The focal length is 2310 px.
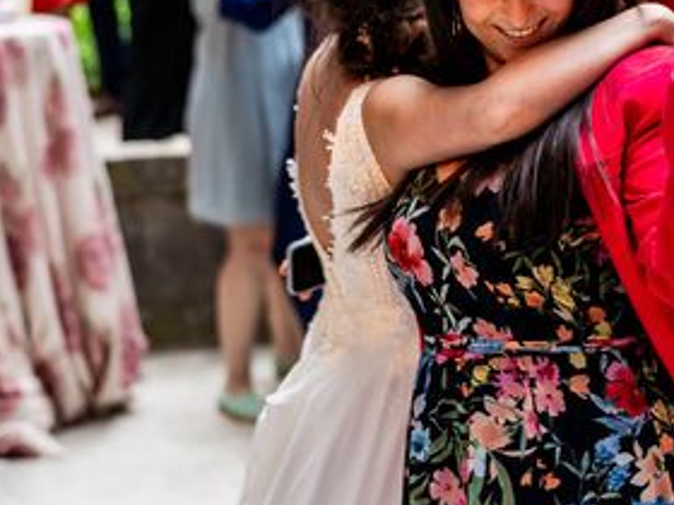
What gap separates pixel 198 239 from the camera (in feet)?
23.4

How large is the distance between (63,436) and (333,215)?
3.27 metres

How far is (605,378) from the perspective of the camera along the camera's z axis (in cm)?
264

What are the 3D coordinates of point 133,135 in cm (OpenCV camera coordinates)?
(-69, -39, 785)

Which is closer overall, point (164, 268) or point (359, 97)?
point (359, 97)

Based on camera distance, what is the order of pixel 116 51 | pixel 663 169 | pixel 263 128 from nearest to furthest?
pixel 663 169
pixel 263 128
pixel 116 51

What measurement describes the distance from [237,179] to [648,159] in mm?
3715

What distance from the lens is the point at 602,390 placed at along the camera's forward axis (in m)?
2.64

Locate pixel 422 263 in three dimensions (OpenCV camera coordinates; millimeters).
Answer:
(101, 13, 2732)

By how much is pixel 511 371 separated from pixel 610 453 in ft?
0.50

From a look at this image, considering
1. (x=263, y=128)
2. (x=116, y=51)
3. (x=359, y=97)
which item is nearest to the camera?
(x=359, y=97)

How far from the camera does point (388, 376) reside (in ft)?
10.1

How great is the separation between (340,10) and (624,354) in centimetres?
70

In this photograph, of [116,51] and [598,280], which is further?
[116,51]

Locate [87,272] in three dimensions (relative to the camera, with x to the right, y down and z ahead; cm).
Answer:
(-67, 5, 625)

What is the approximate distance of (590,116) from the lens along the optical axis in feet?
8.42

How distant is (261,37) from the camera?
6153 millimetres

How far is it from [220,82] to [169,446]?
0.97 meters

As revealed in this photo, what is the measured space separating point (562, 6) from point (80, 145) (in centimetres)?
367

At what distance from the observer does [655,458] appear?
2640 millimetres

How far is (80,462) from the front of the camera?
19.7 feet

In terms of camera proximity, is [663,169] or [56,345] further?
[56,345]

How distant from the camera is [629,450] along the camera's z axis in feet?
8.65
